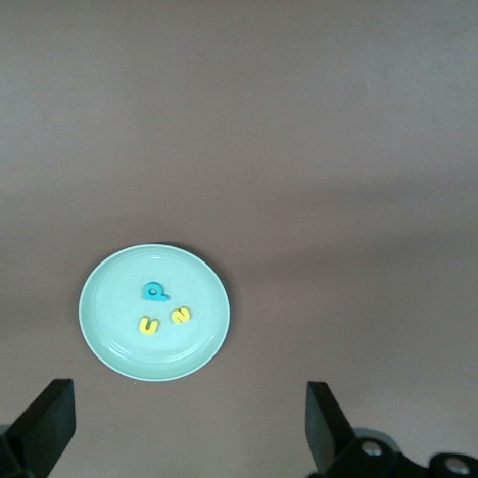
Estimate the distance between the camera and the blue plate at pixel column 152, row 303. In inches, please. 21 inches
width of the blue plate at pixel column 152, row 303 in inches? 8 inches
